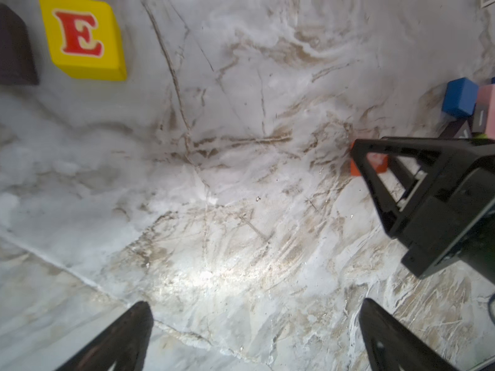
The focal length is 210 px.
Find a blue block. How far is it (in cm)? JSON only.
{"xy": [460, 95], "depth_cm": 21.7}
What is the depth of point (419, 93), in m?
0.217
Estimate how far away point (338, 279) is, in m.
0.213
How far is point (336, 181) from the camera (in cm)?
19.4
